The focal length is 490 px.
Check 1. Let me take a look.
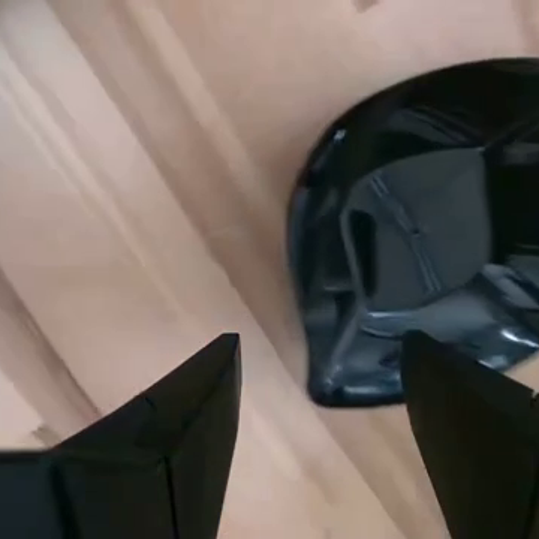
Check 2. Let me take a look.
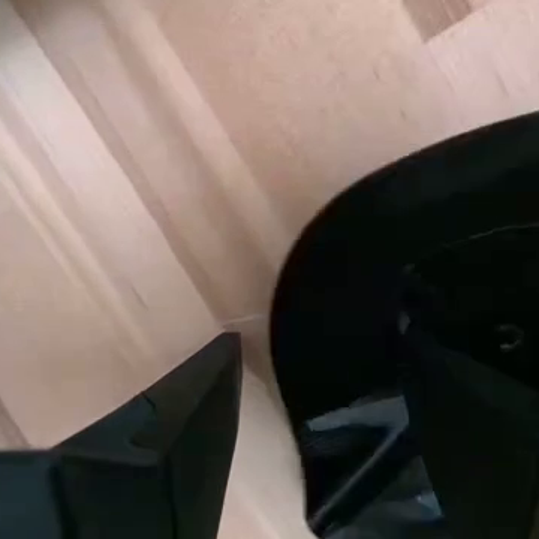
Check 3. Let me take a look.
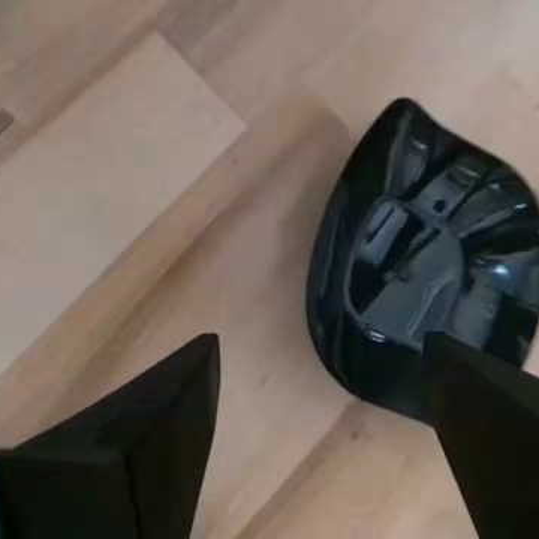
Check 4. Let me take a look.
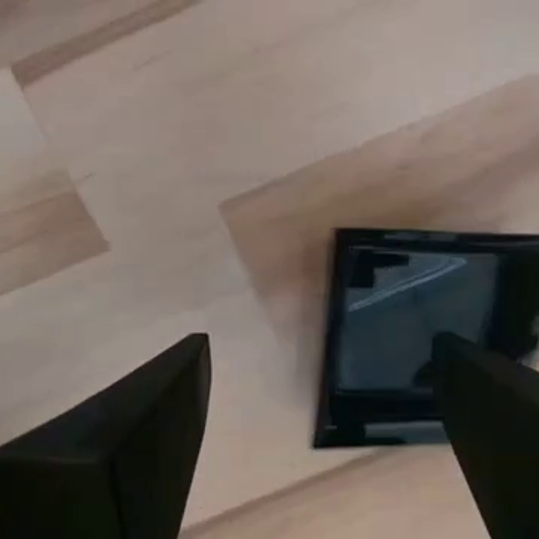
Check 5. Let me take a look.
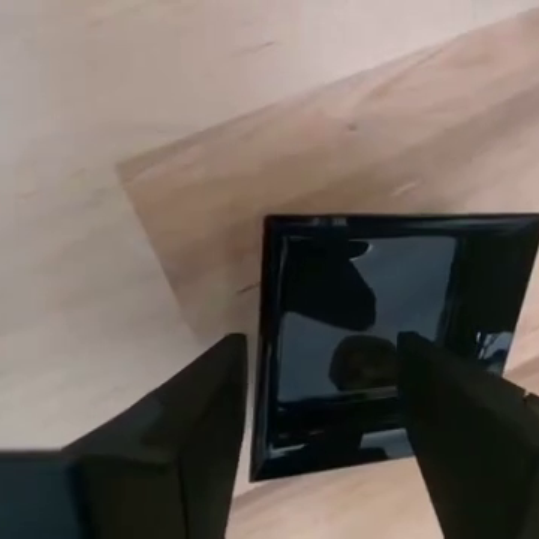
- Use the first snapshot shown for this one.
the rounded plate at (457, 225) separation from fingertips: 2 inches
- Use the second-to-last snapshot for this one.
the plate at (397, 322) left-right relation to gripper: right
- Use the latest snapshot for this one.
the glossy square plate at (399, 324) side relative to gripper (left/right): right
